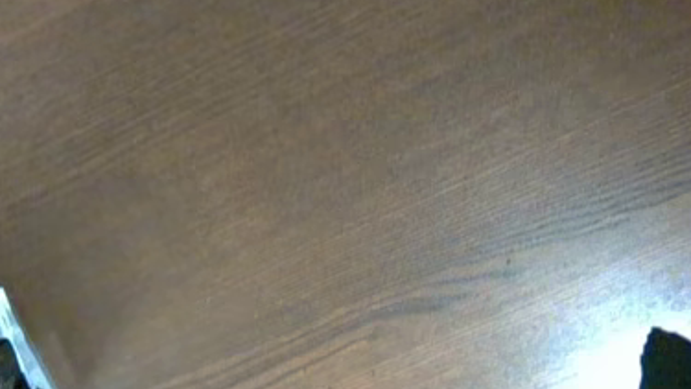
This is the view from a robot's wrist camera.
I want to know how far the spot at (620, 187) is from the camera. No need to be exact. Roughly 38 centimetres from the viewpoint.
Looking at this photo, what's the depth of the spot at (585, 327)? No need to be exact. It's roughly 39 centimetres from the lens.
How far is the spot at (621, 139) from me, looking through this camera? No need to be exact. Estimated at 38 centimetres.
